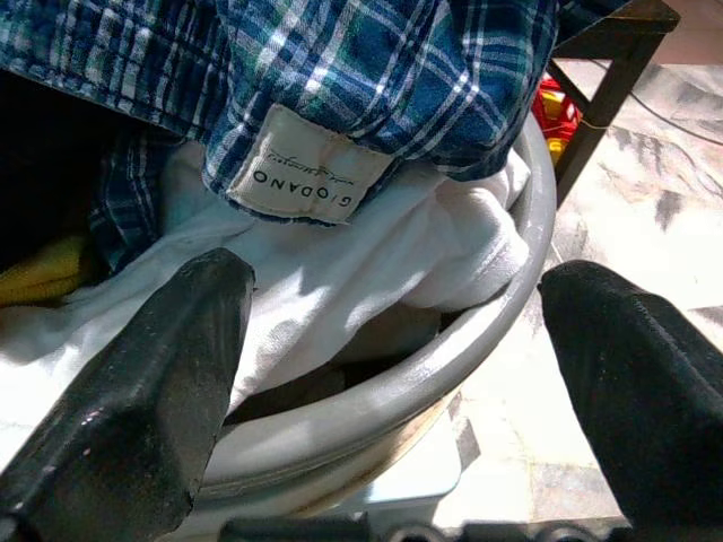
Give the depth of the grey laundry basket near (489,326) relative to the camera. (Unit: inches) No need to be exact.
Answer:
6
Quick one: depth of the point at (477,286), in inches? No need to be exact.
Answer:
6
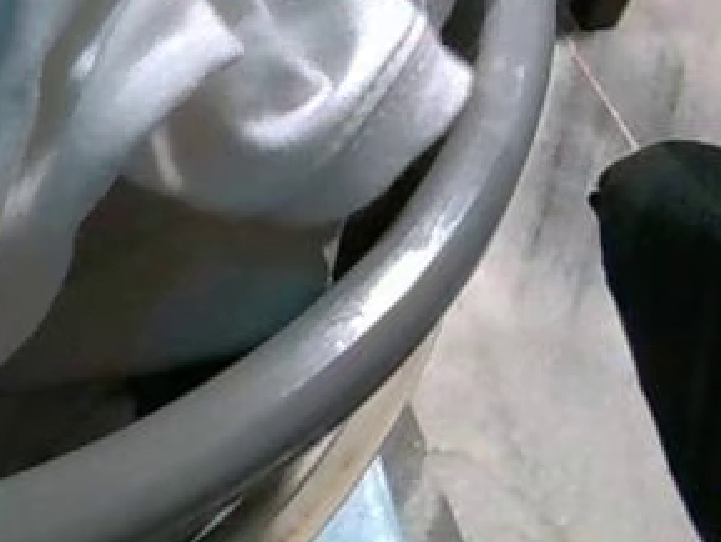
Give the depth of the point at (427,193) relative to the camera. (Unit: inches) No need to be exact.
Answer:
7
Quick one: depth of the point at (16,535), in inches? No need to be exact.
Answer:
5
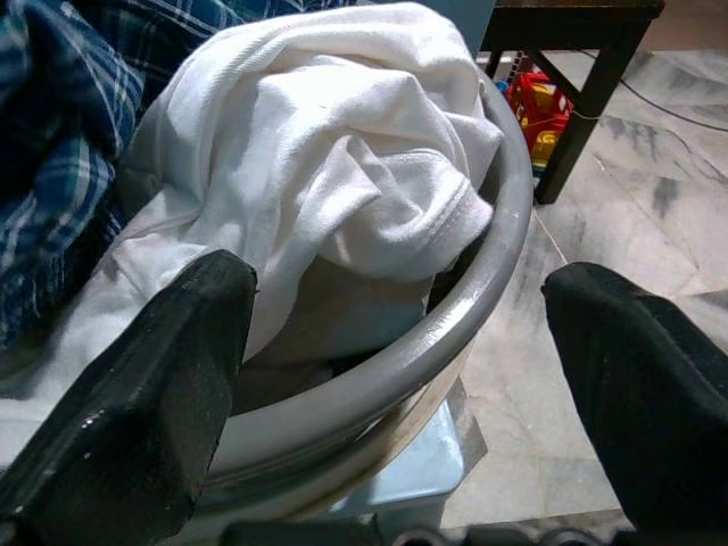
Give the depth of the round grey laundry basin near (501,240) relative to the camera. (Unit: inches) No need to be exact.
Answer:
6
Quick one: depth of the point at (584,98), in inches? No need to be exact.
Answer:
33
